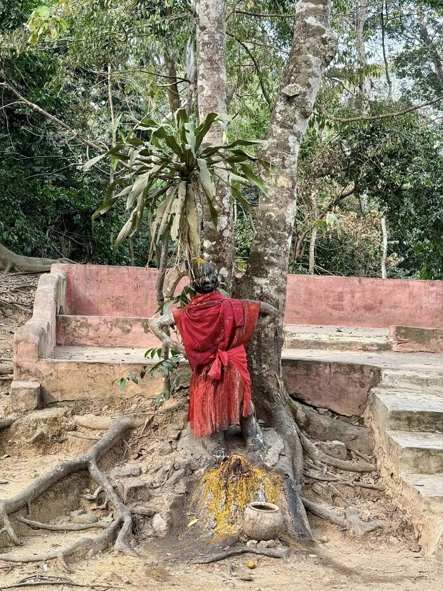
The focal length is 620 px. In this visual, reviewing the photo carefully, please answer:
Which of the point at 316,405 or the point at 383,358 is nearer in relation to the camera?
the point at 316,405

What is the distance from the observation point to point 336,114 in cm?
1041

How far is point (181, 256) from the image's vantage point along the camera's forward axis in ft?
17.8

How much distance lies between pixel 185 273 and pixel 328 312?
7017mm

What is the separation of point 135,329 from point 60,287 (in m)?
1.49

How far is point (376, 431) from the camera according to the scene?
6020 mm

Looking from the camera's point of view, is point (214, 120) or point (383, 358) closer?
point (214, 120)

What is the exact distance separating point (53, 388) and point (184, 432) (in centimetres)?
155

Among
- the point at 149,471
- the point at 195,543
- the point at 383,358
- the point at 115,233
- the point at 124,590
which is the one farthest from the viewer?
the point at 115,233

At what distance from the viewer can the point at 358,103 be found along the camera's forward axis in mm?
10461

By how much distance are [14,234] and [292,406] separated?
9.34 m

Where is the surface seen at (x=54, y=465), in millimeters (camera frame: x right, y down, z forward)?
(-1480, 1500, 5516)

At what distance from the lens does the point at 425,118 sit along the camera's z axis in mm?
15242

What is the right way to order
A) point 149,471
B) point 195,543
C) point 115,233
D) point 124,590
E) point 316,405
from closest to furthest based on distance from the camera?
point 124,590 → point 195,543 → point 149,471 → point 316,405 → point 115,233

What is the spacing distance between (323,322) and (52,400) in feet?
22.0

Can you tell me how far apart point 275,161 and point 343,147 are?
821cm

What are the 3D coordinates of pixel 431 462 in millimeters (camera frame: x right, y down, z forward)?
(1681, 1334, 5000)

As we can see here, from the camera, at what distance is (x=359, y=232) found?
16.8 metres

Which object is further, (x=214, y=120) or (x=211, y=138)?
(x=211, y=138)

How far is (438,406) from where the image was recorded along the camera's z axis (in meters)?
5.77

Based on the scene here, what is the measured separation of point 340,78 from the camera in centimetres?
1047

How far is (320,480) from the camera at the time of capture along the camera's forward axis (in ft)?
17.8

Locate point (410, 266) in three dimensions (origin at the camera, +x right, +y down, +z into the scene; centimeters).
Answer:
(574, -87, 1897)
